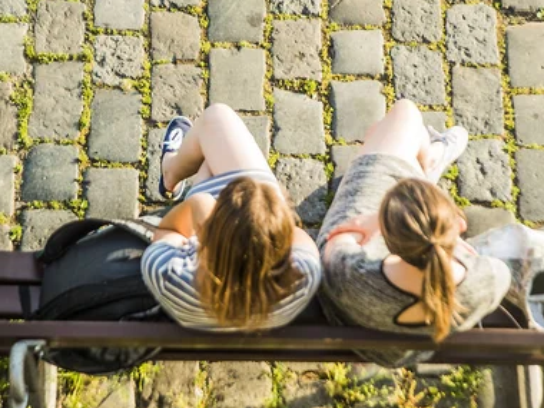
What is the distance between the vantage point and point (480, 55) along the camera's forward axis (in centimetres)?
478

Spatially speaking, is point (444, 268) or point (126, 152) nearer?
point (444, 268)

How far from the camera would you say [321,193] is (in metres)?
4.44

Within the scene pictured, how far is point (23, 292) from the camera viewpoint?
3.33 m

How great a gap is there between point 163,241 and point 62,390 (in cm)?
117

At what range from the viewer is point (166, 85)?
15.3 ft

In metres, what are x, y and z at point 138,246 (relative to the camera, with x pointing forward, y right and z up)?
(3.28, -0.50, -0.16)

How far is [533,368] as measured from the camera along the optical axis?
3903 mm

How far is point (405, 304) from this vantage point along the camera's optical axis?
9.72 feet

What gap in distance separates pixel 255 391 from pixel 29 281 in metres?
1.21

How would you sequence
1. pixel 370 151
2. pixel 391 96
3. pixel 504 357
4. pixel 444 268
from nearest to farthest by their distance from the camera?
pixel 444 268, pixel 504 357, pixel 370 151, pixel 391 96

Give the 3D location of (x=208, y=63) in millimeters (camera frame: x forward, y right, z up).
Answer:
(4723, -346, 762)

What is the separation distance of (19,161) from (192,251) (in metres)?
1.69

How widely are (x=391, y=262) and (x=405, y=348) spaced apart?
0.31 metres

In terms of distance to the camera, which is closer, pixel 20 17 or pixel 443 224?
pixel 443 224

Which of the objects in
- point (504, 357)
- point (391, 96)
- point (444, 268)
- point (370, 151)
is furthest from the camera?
point (391, 96)

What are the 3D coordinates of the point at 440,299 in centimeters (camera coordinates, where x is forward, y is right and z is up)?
(283, 55, -31)

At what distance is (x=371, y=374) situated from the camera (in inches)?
159

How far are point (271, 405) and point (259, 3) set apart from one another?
2.23 metres

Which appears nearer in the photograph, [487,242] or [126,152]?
[487,242]

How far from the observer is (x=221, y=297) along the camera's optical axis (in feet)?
9.41

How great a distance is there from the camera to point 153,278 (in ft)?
9.92

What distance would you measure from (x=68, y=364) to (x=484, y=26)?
2.96 m
